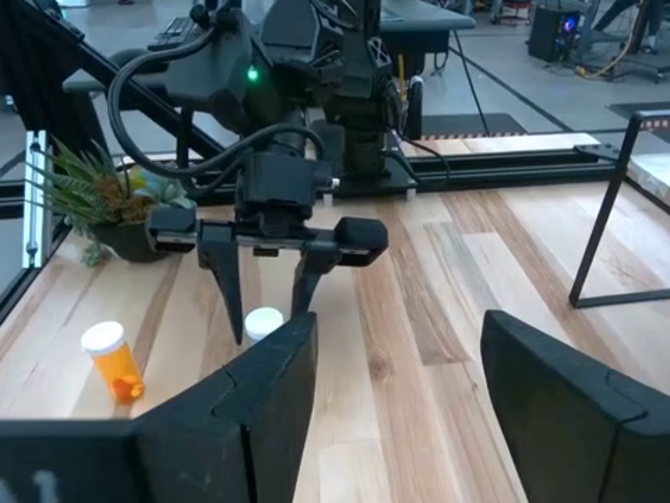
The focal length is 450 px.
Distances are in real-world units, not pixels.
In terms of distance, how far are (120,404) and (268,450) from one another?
322 millimetres

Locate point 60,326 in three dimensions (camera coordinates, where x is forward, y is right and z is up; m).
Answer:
(0.412, -0.243, -0.066)

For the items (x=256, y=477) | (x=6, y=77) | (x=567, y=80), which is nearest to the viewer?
(x=256, y=477)

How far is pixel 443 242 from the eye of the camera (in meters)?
0.500

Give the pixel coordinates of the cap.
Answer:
[263,324]

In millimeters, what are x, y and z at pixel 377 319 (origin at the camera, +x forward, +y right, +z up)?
(406, 39, -61)

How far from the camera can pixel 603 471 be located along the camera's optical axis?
2.31 inches

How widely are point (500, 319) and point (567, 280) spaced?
1.299 ft

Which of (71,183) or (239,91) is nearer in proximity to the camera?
(239,91)

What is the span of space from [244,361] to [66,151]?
443mm

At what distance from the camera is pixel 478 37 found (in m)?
5.108

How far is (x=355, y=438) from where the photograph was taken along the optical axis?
0.309m

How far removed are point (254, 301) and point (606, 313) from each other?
0.326 m

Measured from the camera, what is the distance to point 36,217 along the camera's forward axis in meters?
0.496

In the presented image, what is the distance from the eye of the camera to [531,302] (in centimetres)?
41.4

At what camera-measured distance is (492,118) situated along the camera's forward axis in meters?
3.193

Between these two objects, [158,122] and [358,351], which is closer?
[358,351]

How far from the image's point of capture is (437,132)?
3004 millimetres
